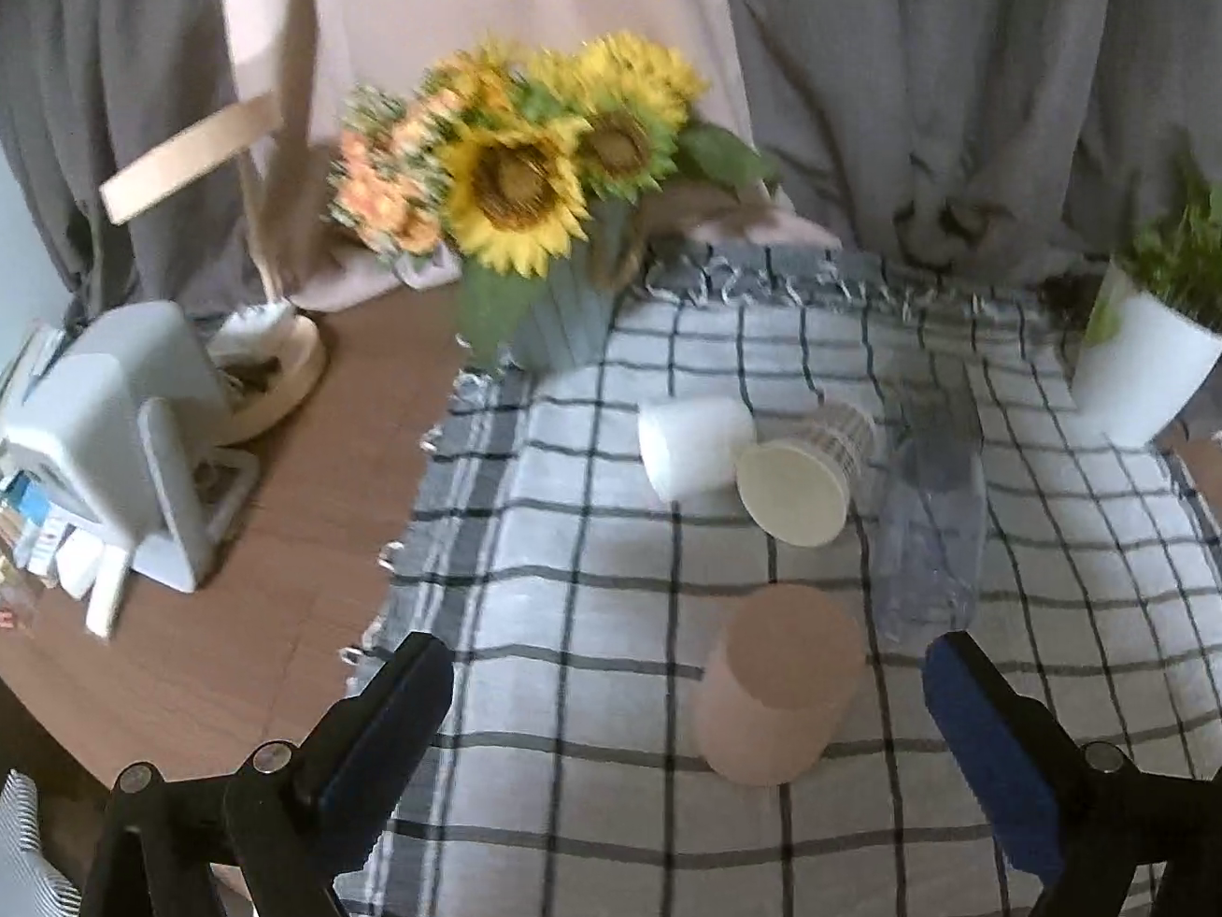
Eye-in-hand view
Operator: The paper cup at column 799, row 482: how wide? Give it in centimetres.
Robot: About 6.3 cm
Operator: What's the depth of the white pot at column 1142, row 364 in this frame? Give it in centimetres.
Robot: About 37.8 cm
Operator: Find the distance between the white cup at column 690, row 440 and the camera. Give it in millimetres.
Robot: About 351 mm
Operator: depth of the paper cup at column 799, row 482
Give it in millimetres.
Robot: About 336 mm
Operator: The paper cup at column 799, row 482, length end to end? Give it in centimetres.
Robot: About 9.3 cm
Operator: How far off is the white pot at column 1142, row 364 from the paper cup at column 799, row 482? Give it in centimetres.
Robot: About 34.8 cm
